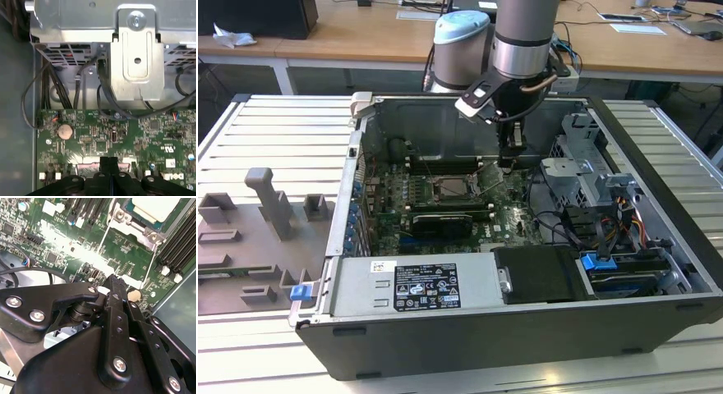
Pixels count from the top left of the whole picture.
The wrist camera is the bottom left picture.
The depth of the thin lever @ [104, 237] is 19cm.
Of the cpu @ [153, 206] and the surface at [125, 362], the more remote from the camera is the cpu @ [153, 206].
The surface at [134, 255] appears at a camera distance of 20cm.
